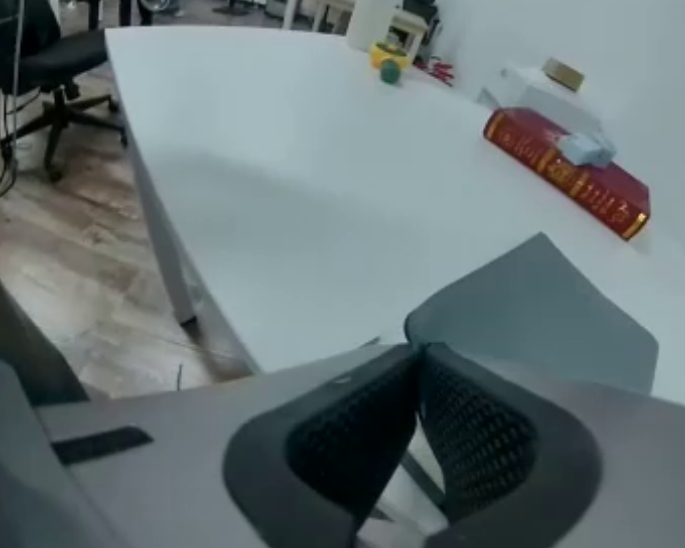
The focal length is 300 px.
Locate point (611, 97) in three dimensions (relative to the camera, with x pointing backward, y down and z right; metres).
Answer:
(-0.532, -0.464, 0.739)

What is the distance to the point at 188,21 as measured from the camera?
289.3cm

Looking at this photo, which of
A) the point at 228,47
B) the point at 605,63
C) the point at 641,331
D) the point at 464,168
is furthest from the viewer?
the point at 605,63

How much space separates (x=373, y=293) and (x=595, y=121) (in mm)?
865

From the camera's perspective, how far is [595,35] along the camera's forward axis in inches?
22.14

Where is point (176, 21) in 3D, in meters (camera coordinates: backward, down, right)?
(-2.822, -2.806, -2.239)

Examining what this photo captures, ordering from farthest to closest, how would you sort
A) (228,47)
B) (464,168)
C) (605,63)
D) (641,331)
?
(605,63) → (228,47) → (464,168) → (641,331)

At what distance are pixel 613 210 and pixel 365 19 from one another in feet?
2.10

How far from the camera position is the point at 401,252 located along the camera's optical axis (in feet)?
0.73

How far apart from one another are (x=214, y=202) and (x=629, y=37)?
1.08 meters

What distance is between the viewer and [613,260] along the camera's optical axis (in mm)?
270

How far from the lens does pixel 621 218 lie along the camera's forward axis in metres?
0.29

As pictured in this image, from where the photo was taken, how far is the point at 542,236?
0.880 ft

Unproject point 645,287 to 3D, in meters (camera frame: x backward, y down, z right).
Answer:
(-0.251, 0.039, 0.343)

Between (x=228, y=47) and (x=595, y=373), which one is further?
(x=228, y=47)

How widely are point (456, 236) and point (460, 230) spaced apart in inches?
0.43

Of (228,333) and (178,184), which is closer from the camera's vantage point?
(228,333)

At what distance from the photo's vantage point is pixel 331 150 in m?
0.29

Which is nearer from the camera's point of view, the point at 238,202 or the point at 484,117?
the point at 238,202

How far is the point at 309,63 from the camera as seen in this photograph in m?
0.44

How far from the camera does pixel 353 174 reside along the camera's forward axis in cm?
27.1

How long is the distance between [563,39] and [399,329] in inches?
52.43

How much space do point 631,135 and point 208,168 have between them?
34.88 inches
